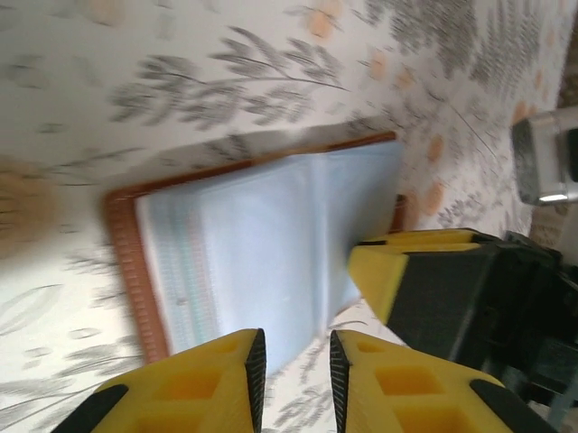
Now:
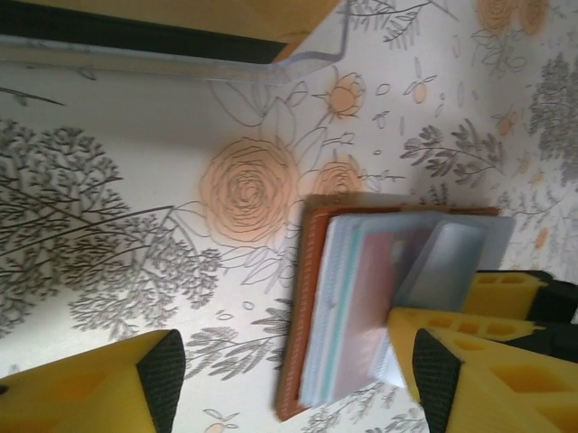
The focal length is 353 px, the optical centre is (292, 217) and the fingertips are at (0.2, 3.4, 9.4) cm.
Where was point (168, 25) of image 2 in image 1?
out of view
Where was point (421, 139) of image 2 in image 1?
[145, 81]
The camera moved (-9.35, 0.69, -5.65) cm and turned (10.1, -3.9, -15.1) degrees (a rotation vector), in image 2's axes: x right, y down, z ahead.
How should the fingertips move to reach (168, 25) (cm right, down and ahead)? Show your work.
In image 1: out of view, so can't triangulate
Depth ~ 8.2 cm
Right of the camera = (x - centre x) * depth / focal length = (168 - 292) * 8.2 / 353 = -2.9 cm
Down from the camera = (y - centre y) * depth / focal length = (25 - 217) * 8.2 / 353 = -4.5 cm
From the fingertips = (right, down, depth) - fingertips = (-2.9, -4.5, 8.2) - (0.2, 3.4, 9.4) = (-3.1, -7.9, -1.2) cm
Between the fingers? no
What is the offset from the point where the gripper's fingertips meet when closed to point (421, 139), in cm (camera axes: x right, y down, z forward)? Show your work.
In image 1: (145, 81)
Lens distortion: small
With the camera's turn undone = (145, 81) rotated by (-10.1, 3.9, 15.1) degrees = (209, 123)
Parallax in x = 209 - 421 = -212 px
Pixels from centre = 209 - 292 = -83 px
Depth = (focal length * move right - pixels from centre * move ahead) / parallax = (353 * (-9.35) - (-83) * (-5.65)) / (-212) = (-3300.55 - 468.95) / (-212) = -3769.5 / (-212) = 17.8 cm
Right of the camera = (x - centre x) * depth / focal length = (421 - 292) * 17.8 / 353 = 6.5 cm
Down from the camera = (y - centre y) * depth / focal length = (139 - 217) * 17.8 / 353 = -3.9 cm
From the fingertips = (right, down, depth) - fingertips = (6.5, -3.9, 17.8) - (0.2, 3.4, 9.4) = (6.3, -7.3, 8.4) cm
Between the fingers? no
